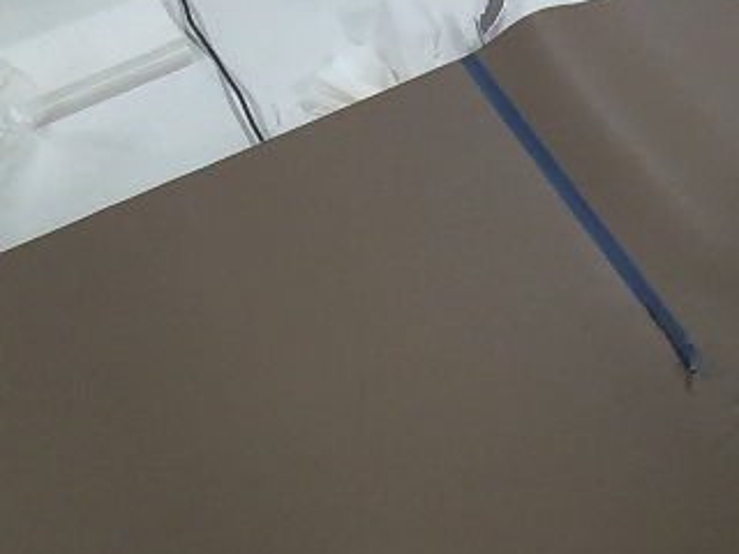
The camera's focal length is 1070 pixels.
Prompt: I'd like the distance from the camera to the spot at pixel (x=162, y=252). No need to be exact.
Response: In camera coordinates, the spot at pixel (x=162, y=252) has a depth of 60 centimeters.

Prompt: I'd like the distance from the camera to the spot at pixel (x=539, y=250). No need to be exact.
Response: In camera coordinates, the spot at pixel (x=539, y=250) has a depth of 58 centimeters.

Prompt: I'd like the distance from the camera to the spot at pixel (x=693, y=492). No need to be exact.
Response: In camera coordinates, the spot at pixel (x=693, y=492) has a depth of 50 centimeters.

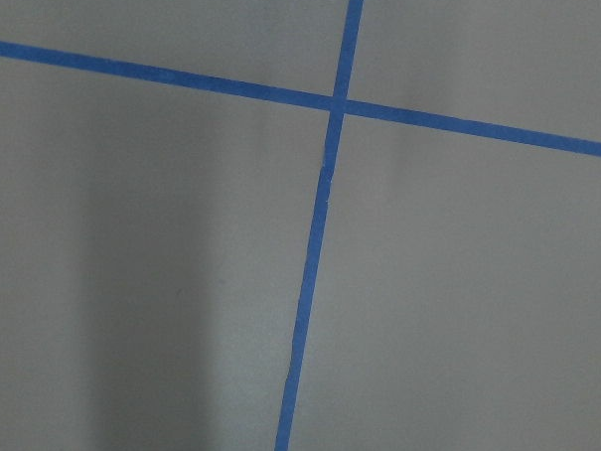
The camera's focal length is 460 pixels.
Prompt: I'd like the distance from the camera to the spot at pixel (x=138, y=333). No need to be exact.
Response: In camera coordinates, the spot at pixel (x=138, y=333) has a depth of 33 centimeters.

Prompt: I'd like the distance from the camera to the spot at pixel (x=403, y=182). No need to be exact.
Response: In camera coordinates, the spot at pixel (x=403, y=182) has a depth of 33 centimeters.

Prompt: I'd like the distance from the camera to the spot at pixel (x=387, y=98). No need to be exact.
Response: In camera coordinates, the spot at pixel (x=387, y=98) has a depth of 32 centimeters.

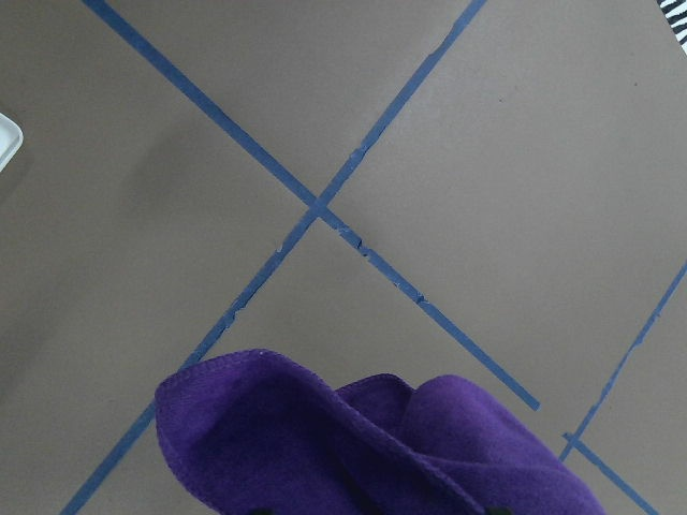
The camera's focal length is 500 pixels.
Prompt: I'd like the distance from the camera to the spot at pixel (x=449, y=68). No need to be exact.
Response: In camera coordinates, the spot at pixel (x=449, y=68) has a depth of 43 centimeters.

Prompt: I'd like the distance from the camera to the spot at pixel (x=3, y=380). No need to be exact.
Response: In camera coordinates, the spot at pixel (x=3, y=380) has a depth of 32 centimeters.

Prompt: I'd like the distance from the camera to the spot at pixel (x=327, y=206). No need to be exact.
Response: In camera coordinates, the spot at pixel (x=327, y=206) has a depth of 40 centimeters.

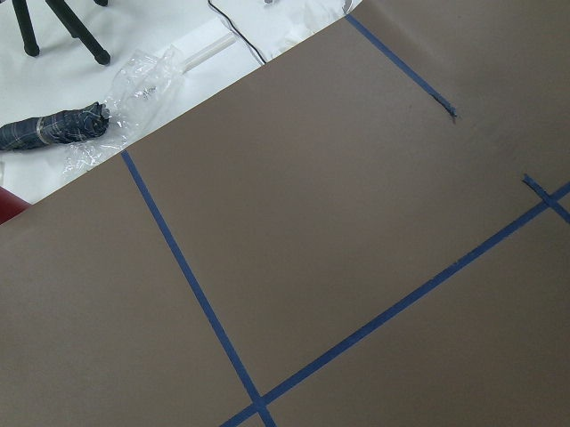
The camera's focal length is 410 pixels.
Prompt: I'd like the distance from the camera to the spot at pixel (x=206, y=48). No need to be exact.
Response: In camera coordinates, the spot at pixel (x=206, y=48) has a depth of 81 centimeters.

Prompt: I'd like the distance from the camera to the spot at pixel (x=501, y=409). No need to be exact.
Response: In camera coordinates, the spot at pixel (x=501, y=409) has a depth of 41 centimeters.

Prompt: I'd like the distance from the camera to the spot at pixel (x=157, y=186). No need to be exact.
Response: In camera coordinates, the spot at pixel (x=157, y=186) has a depth of 58 centimeters.

